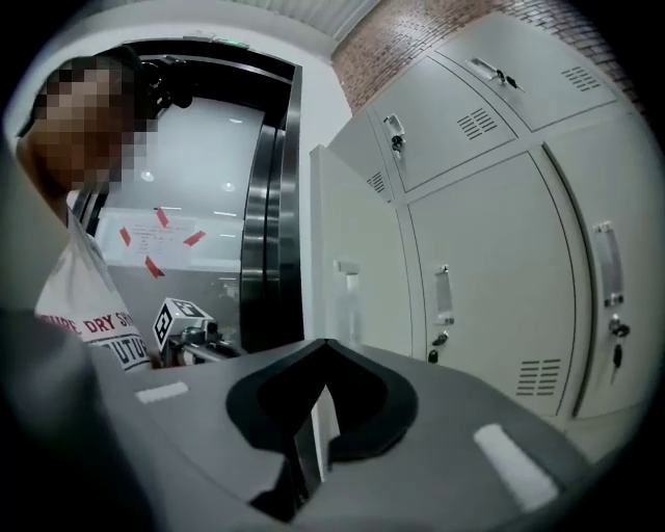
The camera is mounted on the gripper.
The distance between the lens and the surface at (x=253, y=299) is 60 centimeters.
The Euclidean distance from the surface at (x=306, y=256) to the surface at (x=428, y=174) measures 43 centimeters.
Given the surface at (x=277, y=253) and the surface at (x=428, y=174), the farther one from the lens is the surface at (x=277, y=253).
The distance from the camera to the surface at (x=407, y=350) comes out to 27 centimeters.
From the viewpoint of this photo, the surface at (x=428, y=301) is 27 centimeters away.
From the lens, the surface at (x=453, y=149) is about 23 centimeters away.
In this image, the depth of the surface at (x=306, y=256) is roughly 54 centimeters.
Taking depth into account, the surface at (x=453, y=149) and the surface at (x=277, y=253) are 53 centimeters apart.
